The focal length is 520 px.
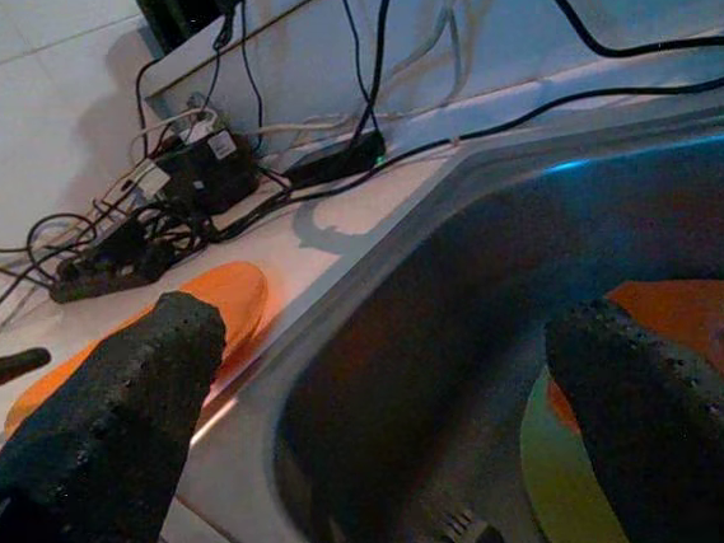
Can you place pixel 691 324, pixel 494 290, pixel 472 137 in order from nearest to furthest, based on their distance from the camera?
1. pixel 691 324
2. pixel 494 290
3. pixel 472 137

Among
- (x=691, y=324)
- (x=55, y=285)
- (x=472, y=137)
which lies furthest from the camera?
(x=55, y=285)

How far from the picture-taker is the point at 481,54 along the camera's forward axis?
1.649 ft

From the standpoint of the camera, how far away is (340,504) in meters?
0.327

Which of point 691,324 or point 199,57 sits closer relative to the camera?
point 691,324

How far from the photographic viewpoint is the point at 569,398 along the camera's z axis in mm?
96

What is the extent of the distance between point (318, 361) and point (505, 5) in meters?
0.360

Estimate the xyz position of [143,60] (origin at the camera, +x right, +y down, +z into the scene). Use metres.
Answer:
(-0.397, -0.384, 0.910)

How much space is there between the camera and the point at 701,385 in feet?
0.225

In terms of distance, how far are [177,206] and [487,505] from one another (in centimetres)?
55.6

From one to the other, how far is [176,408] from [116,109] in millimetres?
951

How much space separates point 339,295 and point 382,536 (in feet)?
0.578

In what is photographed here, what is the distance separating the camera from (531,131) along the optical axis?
485 mm

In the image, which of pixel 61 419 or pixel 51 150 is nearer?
pixel 61 419

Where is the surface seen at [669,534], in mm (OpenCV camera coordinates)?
(43, 37, 71)

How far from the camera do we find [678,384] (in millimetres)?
70

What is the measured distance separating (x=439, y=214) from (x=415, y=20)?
218 mm

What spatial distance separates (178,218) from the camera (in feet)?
2.273

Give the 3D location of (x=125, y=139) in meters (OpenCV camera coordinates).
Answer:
(-0.423, -0.237, 0.897)

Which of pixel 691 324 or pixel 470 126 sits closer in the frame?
pixel 691 324

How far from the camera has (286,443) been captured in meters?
0.287

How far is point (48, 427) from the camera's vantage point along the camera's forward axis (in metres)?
0.062

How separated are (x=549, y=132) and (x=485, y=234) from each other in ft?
0.386
